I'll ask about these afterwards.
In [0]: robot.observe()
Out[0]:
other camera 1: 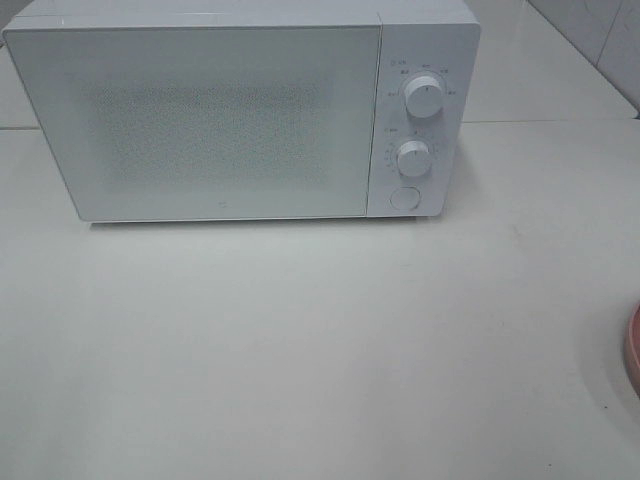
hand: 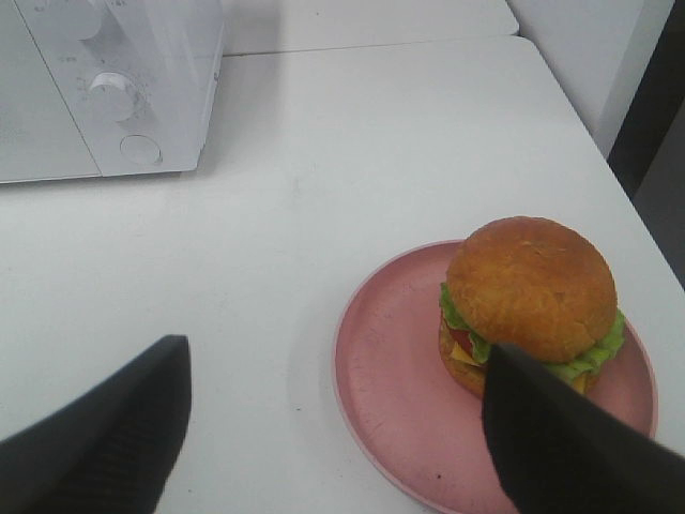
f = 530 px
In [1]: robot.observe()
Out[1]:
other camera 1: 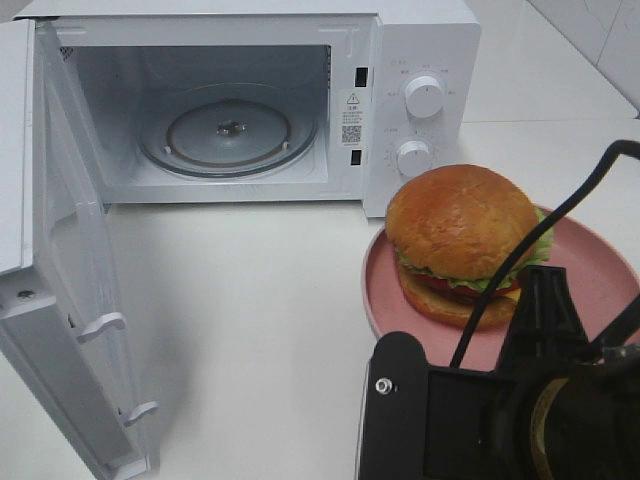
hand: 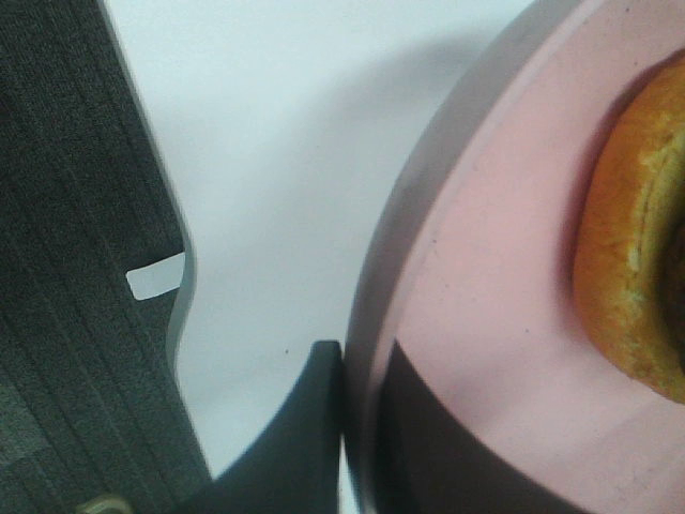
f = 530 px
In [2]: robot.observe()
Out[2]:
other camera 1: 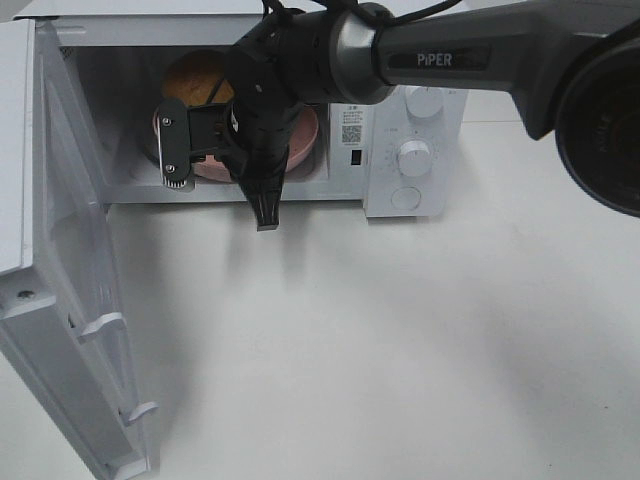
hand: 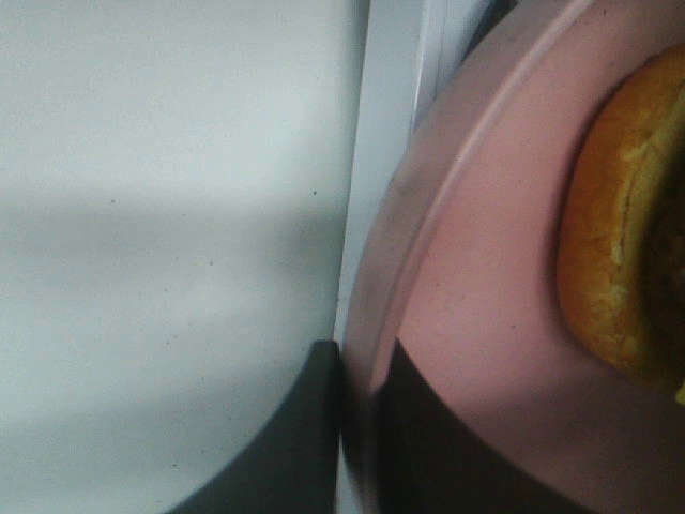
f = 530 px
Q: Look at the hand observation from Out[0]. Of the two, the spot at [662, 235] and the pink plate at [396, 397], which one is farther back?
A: My answer is the spot at [662, 235].
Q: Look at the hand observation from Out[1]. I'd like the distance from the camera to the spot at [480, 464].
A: The spot at [480, 464] sits about 7.4 centimetres away.
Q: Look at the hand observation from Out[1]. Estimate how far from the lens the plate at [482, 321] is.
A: Somewhere near 13.6 centimetres.
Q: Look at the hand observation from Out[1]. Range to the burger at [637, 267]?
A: The camera is 12.8 centimetres from the burger at [637, 267].
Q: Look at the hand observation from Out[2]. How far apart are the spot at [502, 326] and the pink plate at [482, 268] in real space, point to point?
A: Looks like 1.9 centimetres.
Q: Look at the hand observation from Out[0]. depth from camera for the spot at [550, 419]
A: 9.2 centimetres or so.
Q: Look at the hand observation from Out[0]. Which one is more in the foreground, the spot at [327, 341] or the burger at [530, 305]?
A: The burger at [530, 305].
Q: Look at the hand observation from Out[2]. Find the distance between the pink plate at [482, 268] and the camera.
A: 13.1 centimetres from the camera.
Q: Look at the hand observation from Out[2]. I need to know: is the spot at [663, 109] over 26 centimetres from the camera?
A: no
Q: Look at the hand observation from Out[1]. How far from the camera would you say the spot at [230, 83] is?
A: 20.2 centimetres or so.
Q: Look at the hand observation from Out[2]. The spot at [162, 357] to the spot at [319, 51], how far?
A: It comes to 12.1 centimetres.
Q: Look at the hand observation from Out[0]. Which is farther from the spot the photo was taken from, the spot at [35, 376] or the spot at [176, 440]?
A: The spot at [35, 376] is the more distant one.
